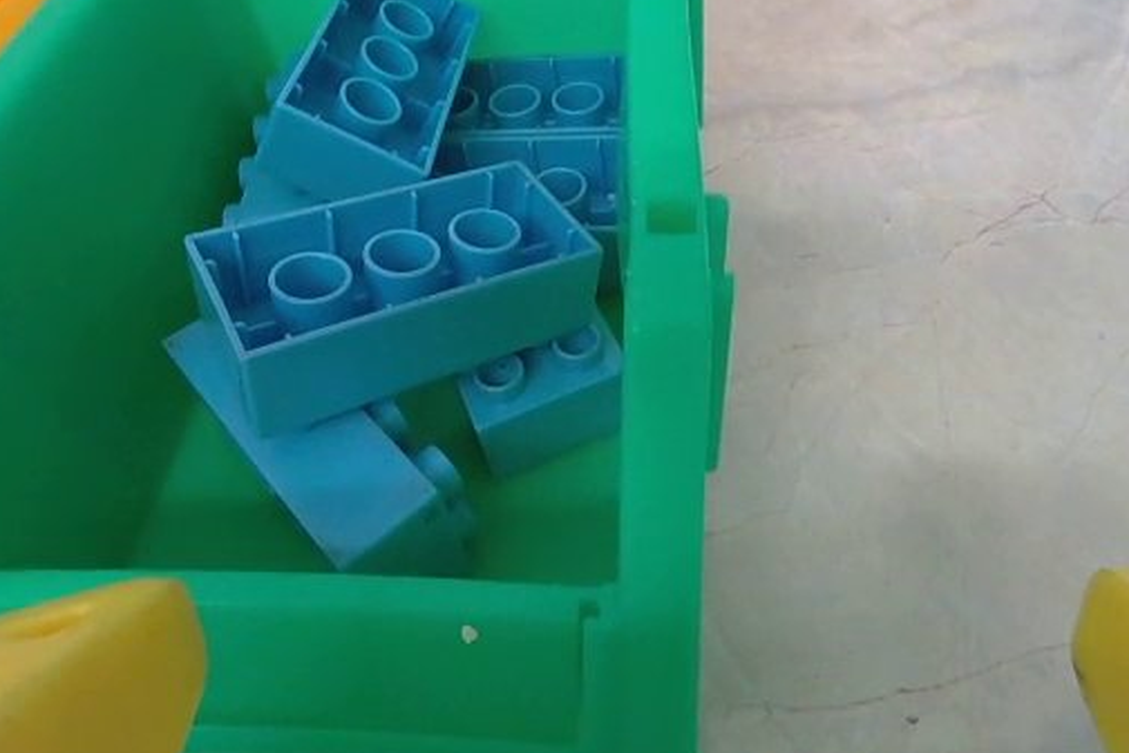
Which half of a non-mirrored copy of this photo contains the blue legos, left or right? Left.
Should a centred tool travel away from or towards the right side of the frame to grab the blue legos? Away from.
